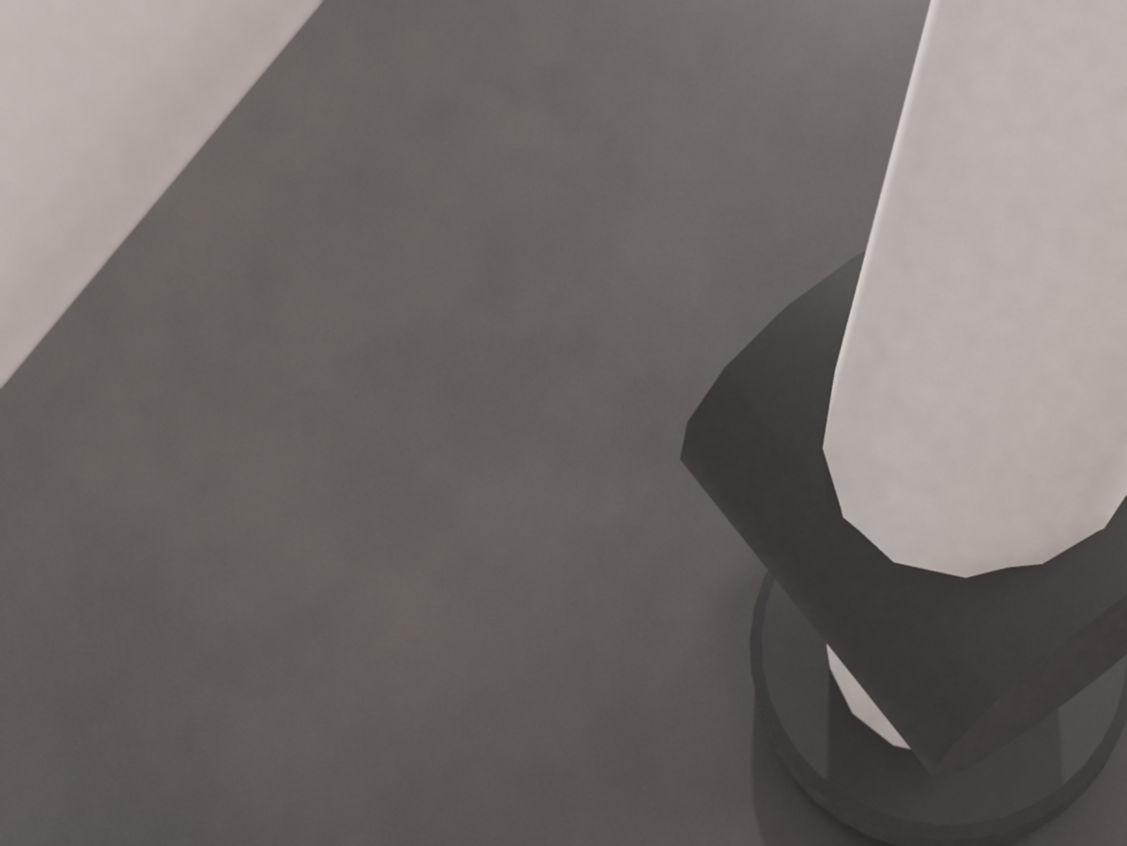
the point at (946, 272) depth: 35.9cm
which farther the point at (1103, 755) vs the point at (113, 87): The point at (1103, 755)
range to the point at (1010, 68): 30.6cm
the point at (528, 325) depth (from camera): 73.6cm
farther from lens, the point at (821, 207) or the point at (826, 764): The point at (821, 207)
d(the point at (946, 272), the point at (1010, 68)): 5.9cm
